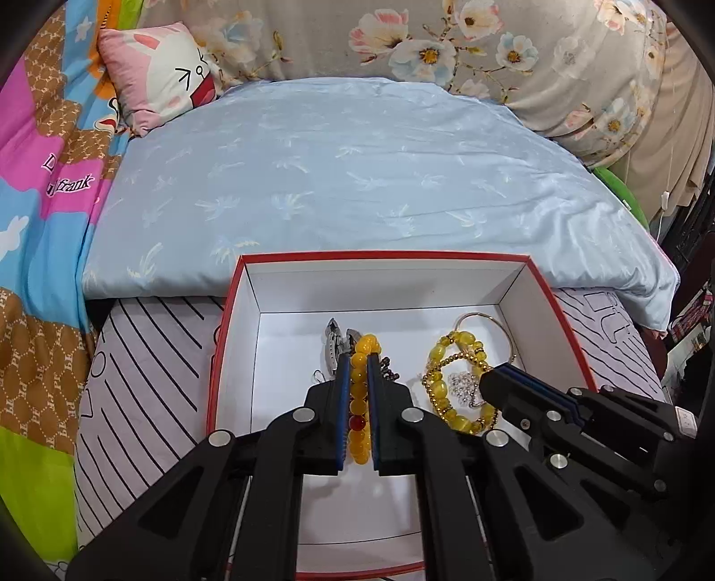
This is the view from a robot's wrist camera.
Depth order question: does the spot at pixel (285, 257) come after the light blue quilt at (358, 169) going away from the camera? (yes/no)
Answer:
No.
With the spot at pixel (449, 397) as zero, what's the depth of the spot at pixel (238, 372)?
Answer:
-3.1 cm.
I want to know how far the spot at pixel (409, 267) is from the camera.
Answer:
19.6 cm.
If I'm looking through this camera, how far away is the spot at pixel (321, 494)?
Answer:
13.5 cm.
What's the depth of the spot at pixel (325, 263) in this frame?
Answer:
18.3 cm.
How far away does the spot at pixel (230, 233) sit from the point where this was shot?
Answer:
22.1 cm.
